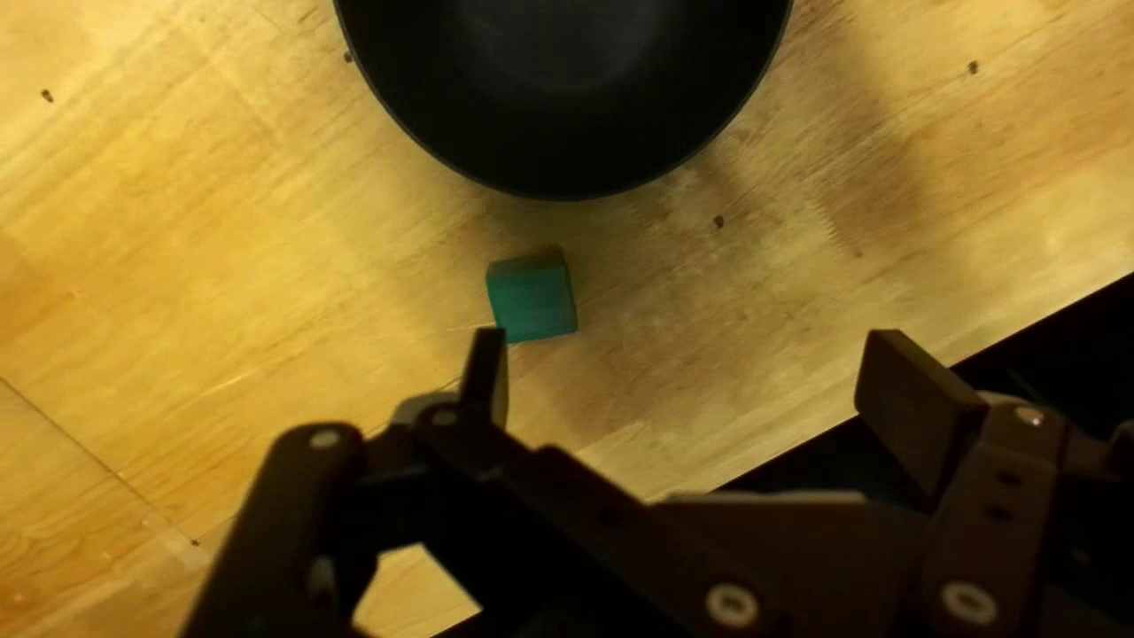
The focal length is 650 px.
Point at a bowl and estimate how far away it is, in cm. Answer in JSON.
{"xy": [567, 106], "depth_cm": 31.5}
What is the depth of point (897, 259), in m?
0.358
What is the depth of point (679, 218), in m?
0.351
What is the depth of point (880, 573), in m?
0.081
